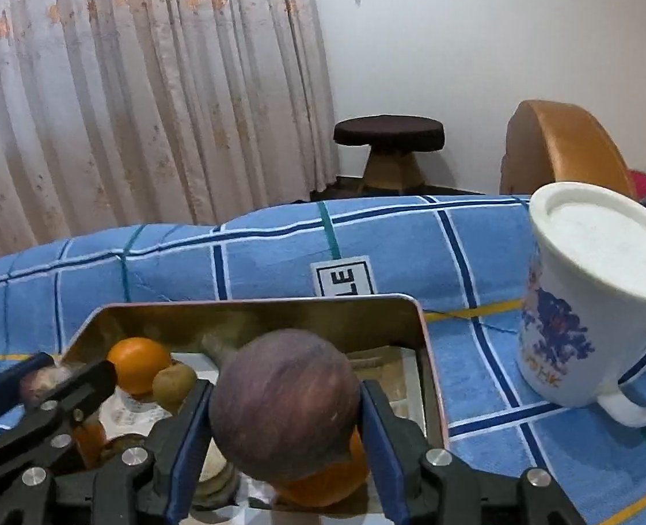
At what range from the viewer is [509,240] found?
0.742ft

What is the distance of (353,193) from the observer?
234.1 centimetres

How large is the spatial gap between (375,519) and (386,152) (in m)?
1.871

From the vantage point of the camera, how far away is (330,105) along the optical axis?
225.3cm

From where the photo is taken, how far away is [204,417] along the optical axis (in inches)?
3.71

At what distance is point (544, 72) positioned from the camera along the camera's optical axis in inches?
62.97

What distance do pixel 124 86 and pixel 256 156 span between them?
0.823m

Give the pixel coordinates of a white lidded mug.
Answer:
(595,304)

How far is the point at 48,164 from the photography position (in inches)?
34.24

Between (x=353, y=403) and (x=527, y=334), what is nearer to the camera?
(x=353, y=403)

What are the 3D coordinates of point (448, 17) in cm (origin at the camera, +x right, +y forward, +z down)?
(80.5, 168.7, -150.7)

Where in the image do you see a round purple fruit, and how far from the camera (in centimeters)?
[284,404], 9.1 centimeters

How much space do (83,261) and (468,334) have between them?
293mm

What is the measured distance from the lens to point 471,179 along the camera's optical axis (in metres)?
2.206

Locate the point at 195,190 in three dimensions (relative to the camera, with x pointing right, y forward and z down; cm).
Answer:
(-52.8, 140.1, -31.3)

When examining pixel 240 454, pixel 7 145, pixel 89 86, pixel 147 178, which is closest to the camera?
pixel 240 454

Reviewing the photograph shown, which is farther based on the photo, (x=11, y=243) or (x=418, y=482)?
(x=11, y=243)

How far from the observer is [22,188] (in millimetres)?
777

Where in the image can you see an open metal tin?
(424, 351)

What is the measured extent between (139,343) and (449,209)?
22.3 centimetres
